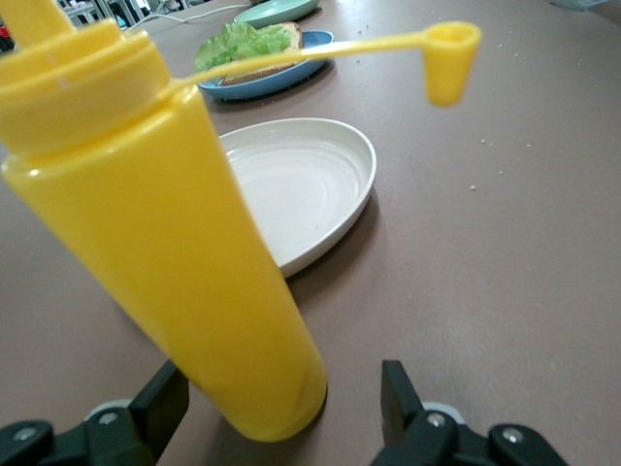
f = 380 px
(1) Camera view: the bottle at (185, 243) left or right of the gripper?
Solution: My answer: left.
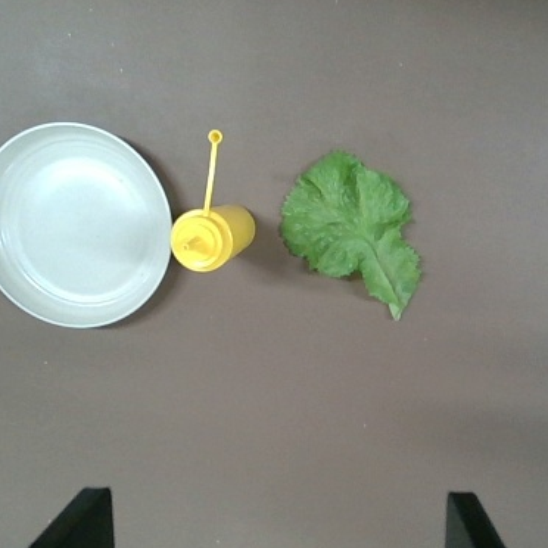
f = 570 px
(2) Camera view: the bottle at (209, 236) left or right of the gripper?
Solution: My answer: left.
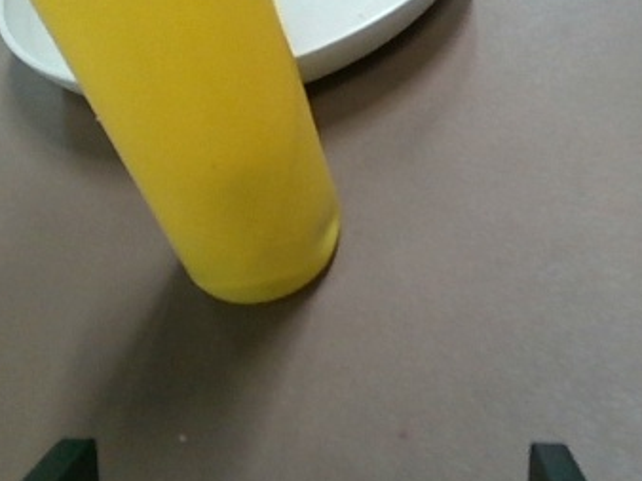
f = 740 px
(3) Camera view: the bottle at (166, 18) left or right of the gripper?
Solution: My answer: left.
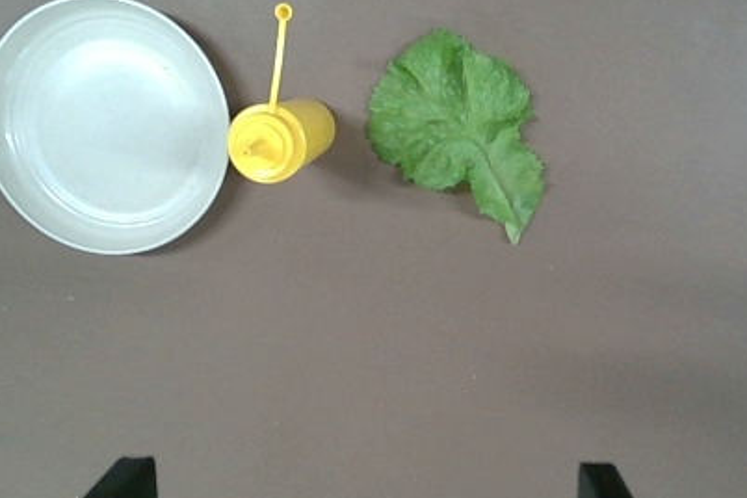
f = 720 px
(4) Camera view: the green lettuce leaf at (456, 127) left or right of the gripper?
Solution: My answer: right.
